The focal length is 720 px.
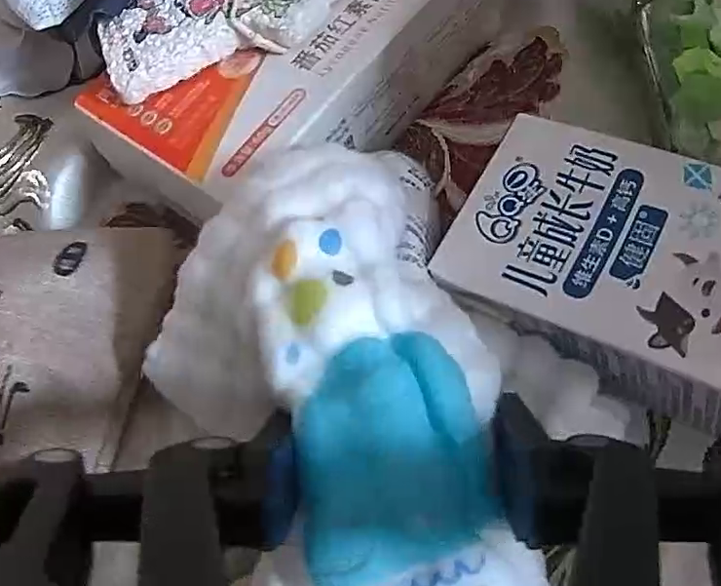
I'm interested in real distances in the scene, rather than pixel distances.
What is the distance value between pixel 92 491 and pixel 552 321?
0.105 metres

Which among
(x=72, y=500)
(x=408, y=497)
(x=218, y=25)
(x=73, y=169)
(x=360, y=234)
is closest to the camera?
(x=72, y=500)

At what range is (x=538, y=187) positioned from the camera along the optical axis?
17.1 centimetres

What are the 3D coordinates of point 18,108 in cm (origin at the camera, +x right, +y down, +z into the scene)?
(-13.7, -7.1, 25.8)

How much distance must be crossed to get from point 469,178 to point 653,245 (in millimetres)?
68

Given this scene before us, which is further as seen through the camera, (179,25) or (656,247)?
(179,25)

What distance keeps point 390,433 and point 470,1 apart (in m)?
0.156

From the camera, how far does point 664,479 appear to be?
87mm

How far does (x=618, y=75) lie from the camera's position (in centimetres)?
20.8

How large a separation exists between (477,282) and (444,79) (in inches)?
3.47

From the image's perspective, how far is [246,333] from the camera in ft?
0.456

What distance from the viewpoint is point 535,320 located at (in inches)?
6.26

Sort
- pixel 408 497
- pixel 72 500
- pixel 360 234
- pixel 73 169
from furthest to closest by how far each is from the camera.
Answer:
pixel 73 169, pixel 360 234, pixel 408 497, pixel 72 500

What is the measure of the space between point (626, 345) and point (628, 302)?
1.0 centimetres

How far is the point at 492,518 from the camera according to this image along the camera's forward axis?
111mm

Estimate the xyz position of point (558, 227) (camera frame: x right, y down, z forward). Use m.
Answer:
(0.046, -0.015, 0.164)

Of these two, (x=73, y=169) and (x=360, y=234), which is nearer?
(x=360, y=234)

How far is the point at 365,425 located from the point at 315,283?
28 mm

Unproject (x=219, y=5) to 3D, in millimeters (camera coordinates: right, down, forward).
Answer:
(-42, -83, 196)

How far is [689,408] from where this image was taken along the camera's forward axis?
149mm

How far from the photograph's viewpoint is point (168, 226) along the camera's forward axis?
0.225m

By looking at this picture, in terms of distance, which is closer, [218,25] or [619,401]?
[619,401]

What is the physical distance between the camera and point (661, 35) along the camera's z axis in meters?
0.155
